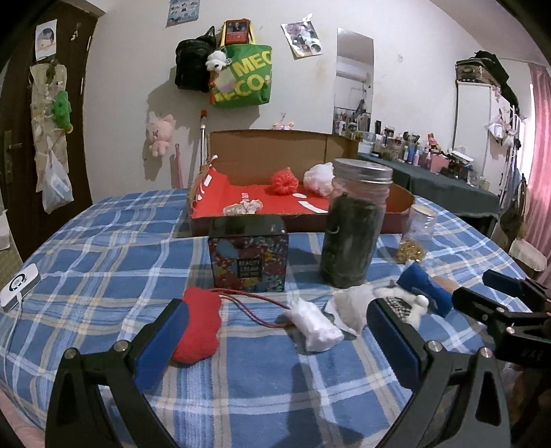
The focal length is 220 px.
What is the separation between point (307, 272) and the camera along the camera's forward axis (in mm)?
237

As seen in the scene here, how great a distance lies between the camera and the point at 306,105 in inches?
47.97

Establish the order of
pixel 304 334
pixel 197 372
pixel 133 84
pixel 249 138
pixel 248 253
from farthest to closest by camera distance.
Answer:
pixel 133 84, pixel 249 138, pixel 248 253, pixel 304 334, pixel 197 372

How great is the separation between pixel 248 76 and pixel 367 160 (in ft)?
2.588

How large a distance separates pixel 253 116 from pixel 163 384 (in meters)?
1.345

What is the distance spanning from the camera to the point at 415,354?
0.182 ft

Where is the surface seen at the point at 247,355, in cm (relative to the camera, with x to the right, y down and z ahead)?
(-2.1, 9.7, 13.8)

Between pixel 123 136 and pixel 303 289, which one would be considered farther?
pixel 123 136

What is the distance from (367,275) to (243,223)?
0.156 meters

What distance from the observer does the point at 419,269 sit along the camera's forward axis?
19.0 cm

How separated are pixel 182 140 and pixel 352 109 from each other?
3.701 ft

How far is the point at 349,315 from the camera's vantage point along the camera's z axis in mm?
165

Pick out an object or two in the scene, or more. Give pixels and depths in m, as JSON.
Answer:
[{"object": "grey sachet", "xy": [351, 307], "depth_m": 0.171}, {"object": "printed tin", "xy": [249, 258], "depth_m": 0.185}, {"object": "rolled white cloth", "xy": [315, 325], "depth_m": 0.148}, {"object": "red plush", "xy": [201, 325], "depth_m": 0.134}, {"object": "red pom", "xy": [284, 183], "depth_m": 0.448}, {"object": "blue checked cloth", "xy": [101, 241], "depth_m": 0.263}]

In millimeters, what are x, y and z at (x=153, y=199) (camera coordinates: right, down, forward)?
(-279, -59, 436)

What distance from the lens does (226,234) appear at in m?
0.176

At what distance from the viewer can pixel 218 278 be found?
19.0 cm

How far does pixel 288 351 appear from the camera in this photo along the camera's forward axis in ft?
0.474

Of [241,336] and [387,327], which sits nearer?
[387,327]
